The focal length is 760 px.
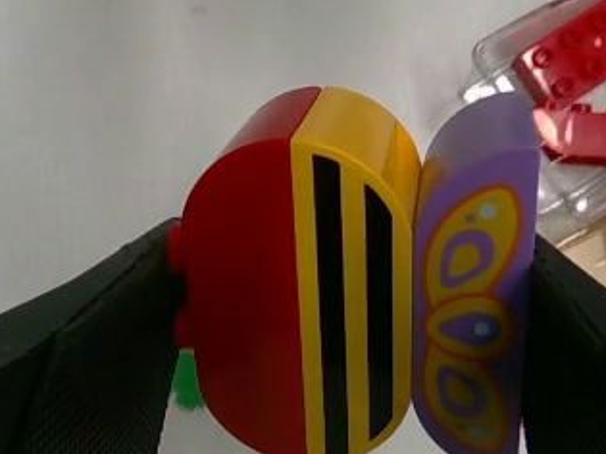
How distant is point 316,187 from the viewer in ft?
0.376

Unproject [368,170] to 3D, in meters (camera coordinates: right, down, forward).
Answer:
(0.010, -0.009, 0.112)

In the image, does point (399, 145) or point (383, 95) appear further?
point (383, 95)

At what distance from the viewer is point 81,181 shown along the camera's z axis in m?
0.351

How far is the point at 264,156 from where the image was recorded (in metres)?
0.114

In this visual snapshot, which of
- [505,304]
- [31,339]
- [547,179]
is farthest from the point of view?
[547,179]

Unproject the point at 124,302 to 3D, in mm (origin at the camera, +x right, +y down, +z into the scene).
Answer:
(-26, 11, 116)

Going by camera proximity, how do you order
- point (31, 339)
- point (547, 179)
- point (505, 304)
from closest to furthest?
point (31, 339)
point (505, 304)
point (547, 179)

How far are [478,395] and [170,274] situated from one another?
0.187 feet

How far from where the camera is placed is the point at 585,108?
31.0cm

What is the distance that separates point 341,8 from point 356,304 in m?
0.255

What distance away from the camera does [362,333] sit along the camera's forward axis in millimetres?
124

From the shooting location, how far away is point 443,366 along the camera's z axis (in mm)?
125

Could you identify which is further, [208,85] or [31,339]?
[208,85]

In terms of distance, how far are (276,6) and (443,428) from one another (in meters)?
0.262

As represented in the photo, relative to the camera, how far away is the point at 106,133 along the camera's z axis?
0.352 m

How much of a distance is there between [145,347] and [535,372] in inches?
2.47

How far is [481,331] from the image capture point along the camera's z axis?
12.0 cm

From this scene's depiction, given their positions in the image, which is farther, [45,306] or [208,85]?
[208,85]

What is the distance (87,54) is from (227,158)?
0.865 feet

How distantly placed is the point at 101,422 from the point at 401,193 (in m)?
0.054

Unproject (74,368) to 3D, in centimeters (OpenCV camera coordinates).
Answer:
(-2.8, 1.7, 9.8)

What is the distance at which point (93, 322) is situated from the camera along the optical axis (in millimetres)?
104
